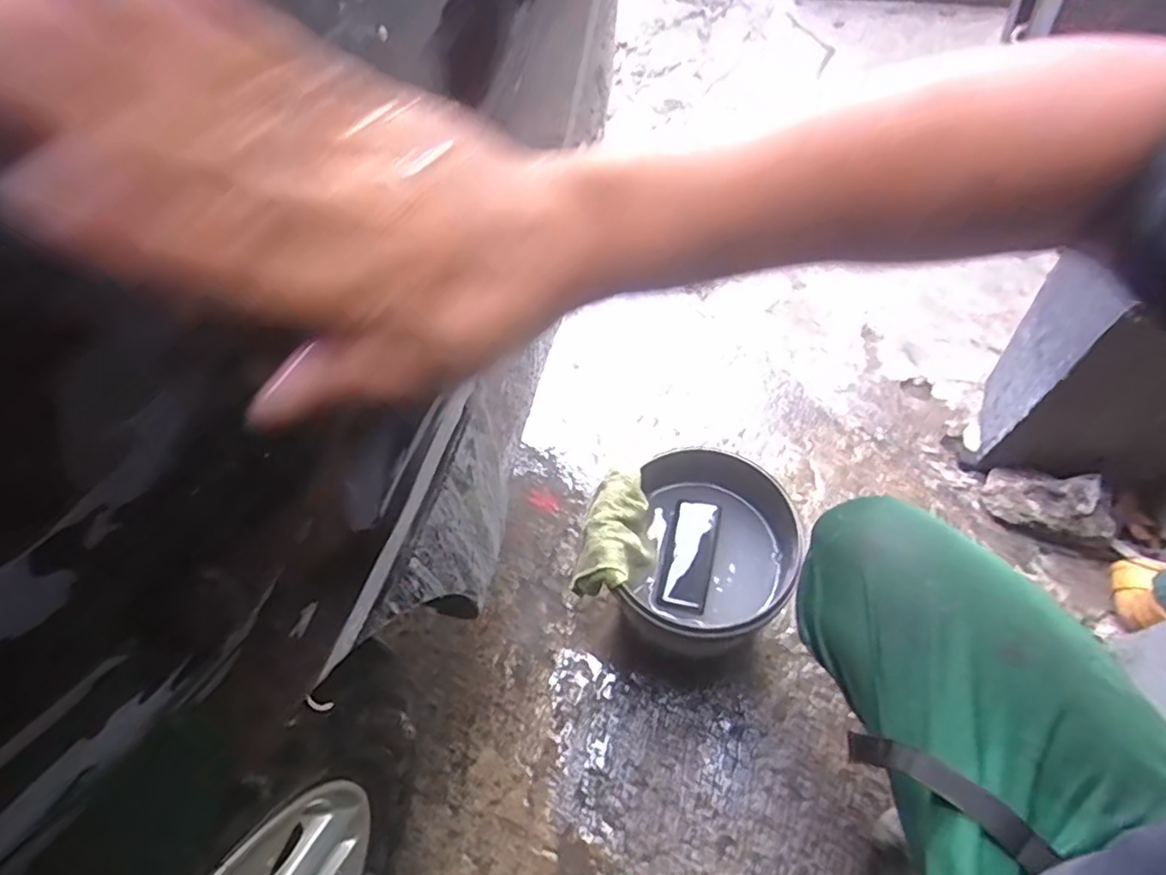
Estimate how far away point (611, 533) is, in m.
0.715
